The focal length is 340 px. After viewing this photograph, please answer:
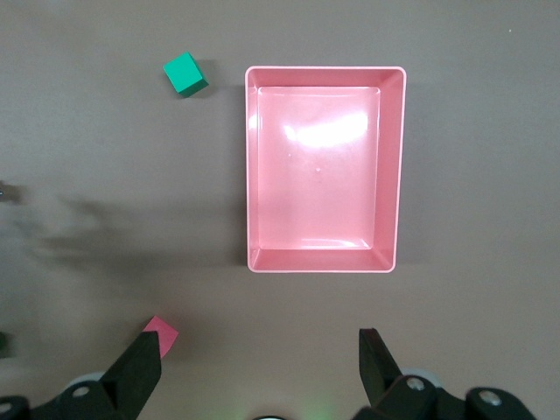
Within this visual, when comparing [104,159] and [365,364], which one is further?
[104,159]

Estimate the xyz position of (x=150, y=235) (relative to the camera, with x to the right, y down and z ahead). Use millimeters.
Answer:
(-253, 47, 648)

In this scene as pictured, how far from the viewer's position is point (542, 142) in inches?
24.00

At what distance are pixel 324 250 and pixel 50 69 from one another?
0.592m

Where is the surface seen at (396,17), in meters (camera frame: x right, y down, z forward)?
(0.197, -0.333, 0.575)

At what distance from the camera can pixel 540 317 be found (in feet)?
2.197

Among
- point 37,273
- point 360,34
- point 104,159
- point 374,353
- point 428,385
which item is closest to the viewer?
point 428,385

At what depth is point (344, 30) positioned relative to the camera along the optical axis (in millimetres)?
580

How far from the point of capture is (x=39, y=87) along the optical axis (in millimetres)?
601

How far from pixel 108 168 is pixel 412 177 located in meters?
0.563

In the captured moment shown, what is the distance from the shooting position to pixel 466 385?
698 mm

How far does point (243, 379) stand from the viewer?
27.59 inches

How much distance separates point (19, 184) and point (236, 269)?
0.439 meters

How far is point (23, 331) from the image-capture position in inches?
27.00

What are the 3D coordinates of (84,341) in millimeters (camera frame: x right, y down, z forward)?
(-406, 268, 689)

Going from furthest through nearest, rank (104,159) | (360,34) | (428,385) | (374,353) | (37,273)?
(37,273) → (104,159) → (360,34) → (374,353) → (428,385)

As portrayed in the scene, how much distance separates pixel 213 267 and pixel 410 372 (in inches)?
17.74

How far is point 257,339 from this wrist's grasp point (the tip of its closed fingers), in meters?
0.558

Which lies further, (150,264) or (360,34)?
(150,264)

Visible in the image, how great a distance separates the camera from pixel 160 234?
647 mm

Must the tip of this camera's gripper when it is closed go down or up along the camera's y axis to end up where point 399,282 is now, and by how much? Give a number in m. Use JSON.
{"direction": "down", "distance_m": 0.079}

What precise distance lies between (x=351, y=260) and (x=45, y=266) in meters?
0.593

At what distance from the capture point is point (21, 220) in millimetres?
644

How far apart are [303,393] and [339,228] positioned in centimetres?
36.0

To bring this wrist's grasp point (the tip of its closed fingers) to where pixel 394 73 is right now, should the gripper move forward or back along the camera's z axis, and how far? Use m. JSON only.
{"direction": "forward", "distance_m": 0.357}

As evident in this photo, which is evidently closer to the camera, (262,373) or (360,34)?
(360,34)

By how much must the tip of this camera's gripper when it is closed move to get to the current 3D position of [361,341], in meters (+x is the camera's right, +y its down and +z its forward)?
(0.046, -0.002, -0.015)
